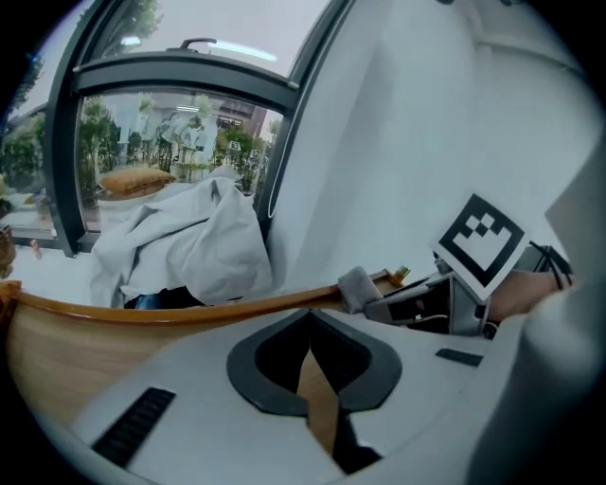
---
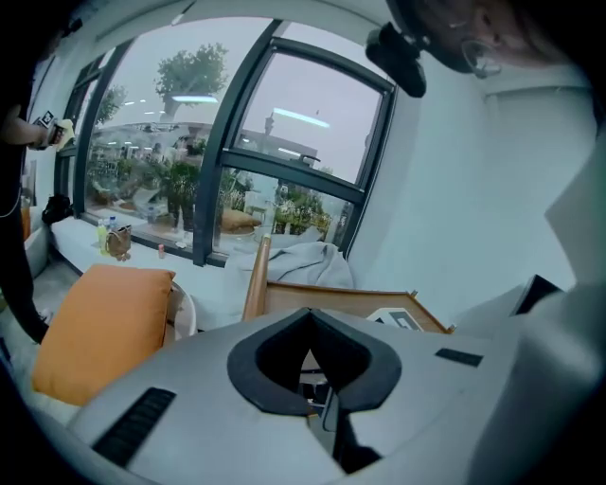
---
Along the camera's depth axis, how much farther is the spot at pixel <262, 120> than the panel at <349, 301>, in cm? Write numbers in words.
Twenty centimetres.
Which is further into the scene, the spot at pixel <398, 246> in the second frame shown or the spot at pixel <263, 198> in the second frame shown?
The spot at pixel <263, 198> in the second frame shown.
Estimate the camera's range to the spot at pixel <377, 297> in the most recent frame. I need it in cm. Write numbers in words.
Fifty centimetres.
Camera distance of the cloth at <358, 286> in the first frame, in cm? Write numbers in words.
Nineteen centimetres.
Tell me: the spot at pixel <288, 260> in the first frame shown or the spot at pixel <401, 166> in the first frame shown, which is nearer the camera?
The spot at pixel <401, 166> in the first frame shown.
